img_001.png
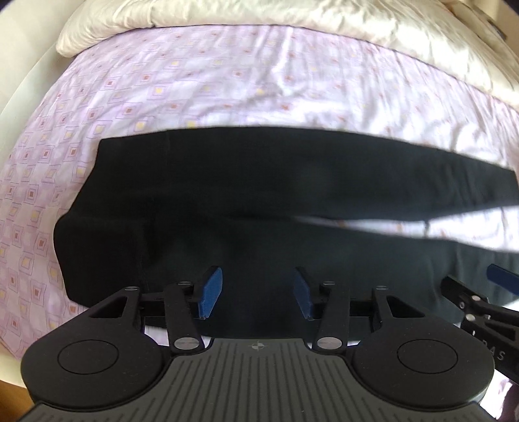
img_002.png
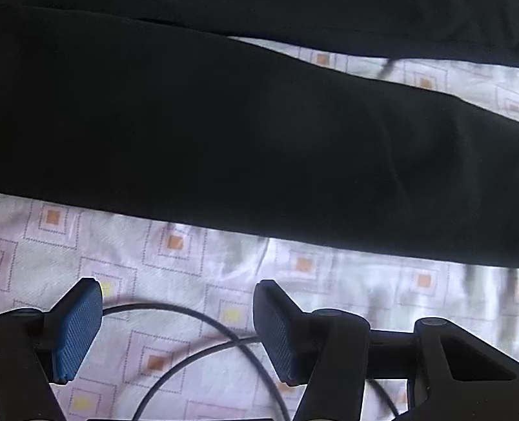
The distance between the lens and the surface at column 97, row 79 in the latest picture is 0.299 meters.
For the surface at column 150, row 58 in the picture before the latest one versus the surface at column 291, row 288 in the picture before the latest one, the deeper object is the surface at column 150, row 58 in the picture before the latest one.
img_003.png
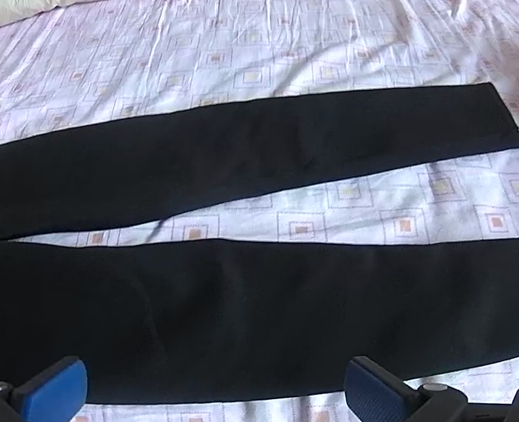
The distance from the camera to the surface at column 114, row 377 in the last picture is 0.301 meters.
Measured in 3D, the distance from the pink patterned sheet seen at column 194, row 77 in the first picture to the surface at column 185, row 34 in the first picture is 0.171 meters.
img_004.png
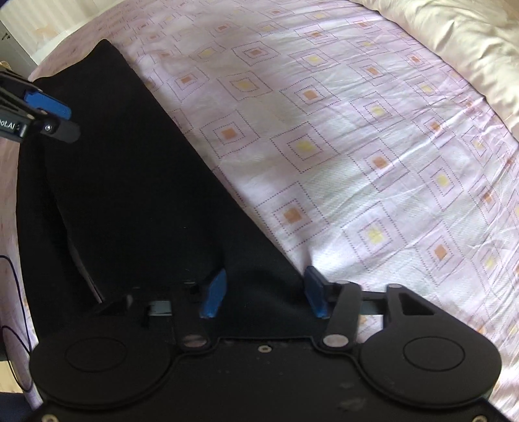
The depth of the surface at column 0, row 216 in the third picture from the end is 0.286 meters.
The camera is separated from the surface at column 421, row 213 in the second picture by 0.307 meters.
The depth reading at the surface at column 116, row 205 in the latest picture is 0.177 meters.
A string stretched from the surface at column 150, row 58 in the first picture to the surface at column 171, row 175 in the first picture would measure 0.282 meters.
